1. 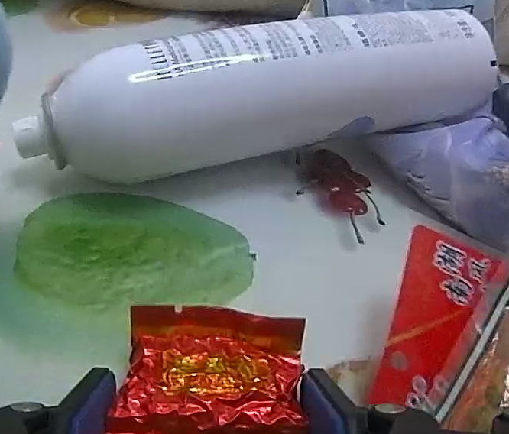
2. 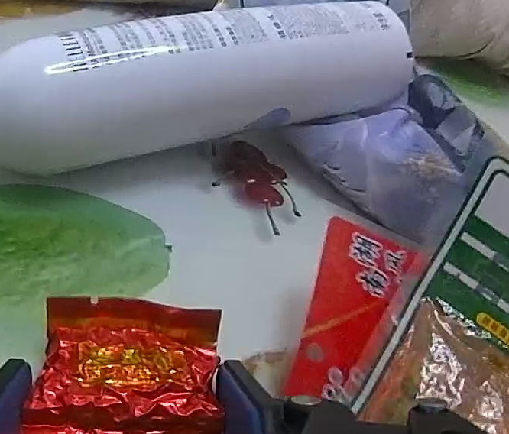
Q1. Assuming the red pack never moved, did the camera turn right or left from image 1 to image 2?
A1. right

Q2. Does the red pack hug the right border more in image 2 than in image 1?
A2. no

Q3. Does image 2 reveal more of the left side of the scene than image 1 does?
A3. no

